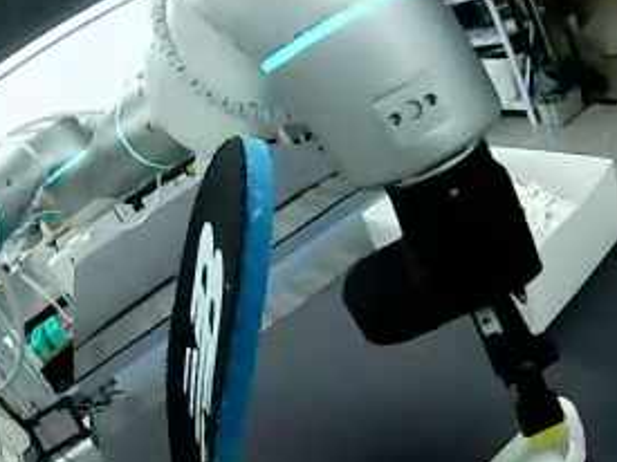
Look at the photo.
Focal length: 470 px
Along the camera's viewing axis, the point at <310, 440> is 635 millimeters out.
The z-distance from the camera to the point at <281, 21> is 187 millimeters.
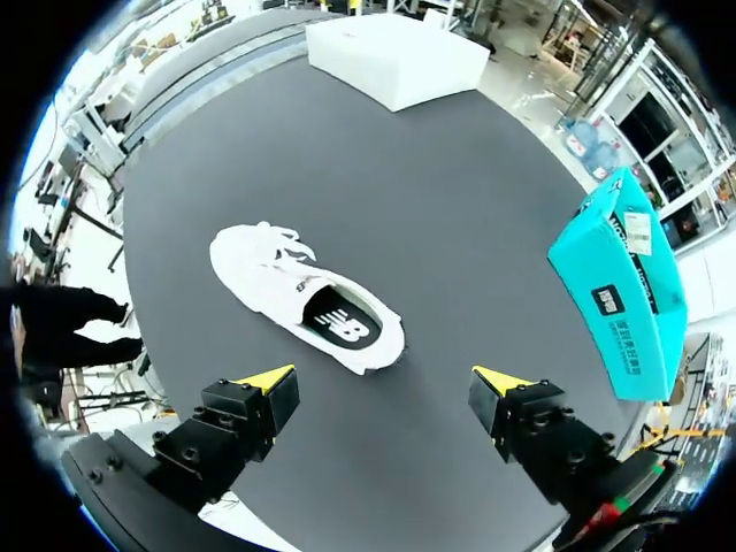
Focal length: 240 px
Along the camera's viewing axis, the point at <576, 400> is 304 millimeters out.
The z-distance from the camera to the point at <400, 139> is 395 millimeters.
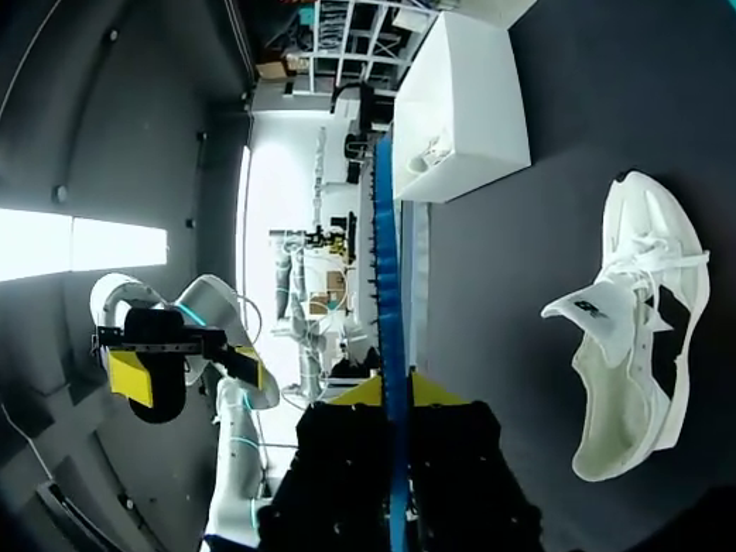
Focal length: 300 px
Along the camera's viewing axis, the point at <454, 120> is 366 millimeters out.
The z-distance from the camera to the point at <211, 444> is 4314 millimeters.
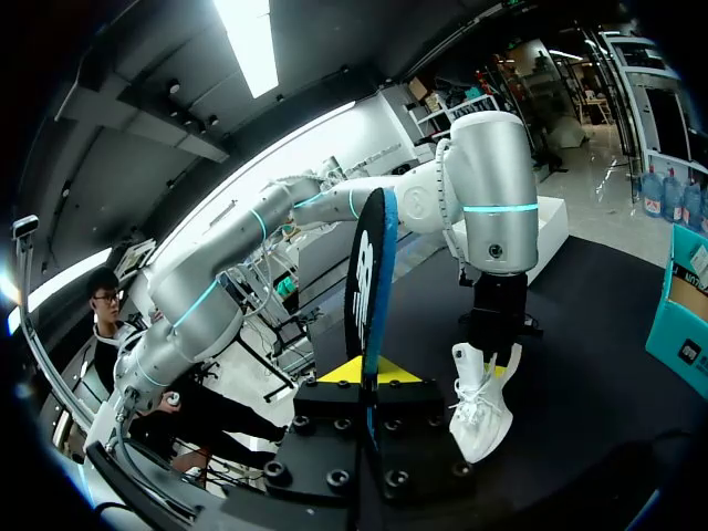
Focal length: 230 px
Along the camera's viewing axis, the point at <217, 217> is 1692 millimeters out.
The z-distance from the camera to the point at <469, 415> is 289 millimeters.
